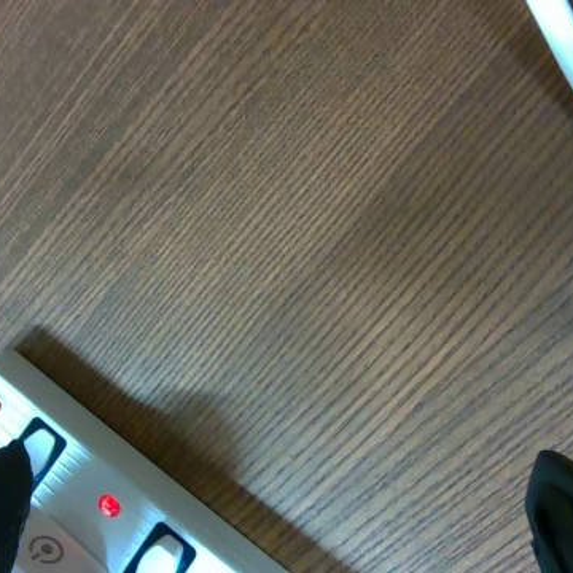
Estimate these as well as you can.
Query: How far does the arm still need to advance before the fingertips are even with the red indicator near (x=110, y=506) (centimetres)? No need to be exact.
Result: About 4cm.
Query: Which direction, left or right, aligns the end effector with the red indicator near (x=110, y=506)?
Result: Left.
Query: by how far is the red indicator near (x=110, y=506) above or below the gripper axis in the wrist cam image
(in centimetres) No need to be exact.
Result: 6cm down.
